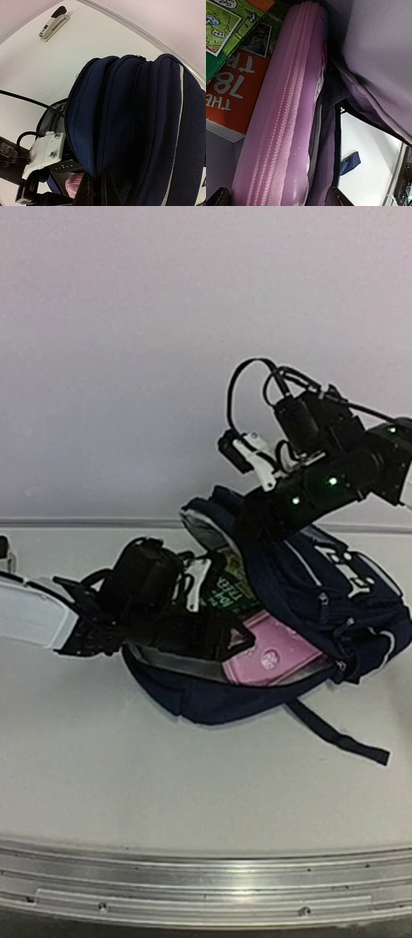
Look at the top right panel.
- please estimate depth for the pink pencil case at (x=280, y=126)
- 9.4 cm
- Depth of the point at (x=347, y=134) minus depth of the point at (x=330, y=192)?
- 25.8 cm
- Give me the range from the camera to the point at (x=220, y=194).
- 7.6 cm
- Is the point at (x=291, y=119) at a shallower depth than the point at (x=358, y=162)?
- yes
